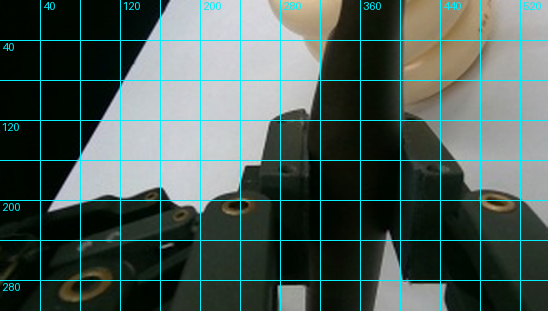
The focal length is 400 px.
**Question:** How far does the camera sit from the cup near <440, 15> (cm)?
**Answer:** Roughly 18.2 cm from the viewpoint.

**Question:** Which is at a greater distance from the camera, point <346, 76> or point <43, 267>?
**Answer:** point <43, 267>

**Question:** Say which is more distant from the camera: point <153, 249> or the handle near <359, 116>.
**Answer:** Point <153, 249>, it's more distant.

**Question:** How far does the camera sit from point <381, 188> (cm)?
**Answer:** Depth: 8.9 cm.

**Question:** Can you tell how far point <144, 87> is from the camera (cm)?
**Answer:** Roughly 51.5 cm.

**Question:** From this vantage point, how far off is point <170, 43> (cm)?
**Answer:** 53.0 cm from the camera.

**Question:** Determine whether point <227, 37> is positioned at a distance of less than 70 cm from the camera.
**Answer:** Yes.

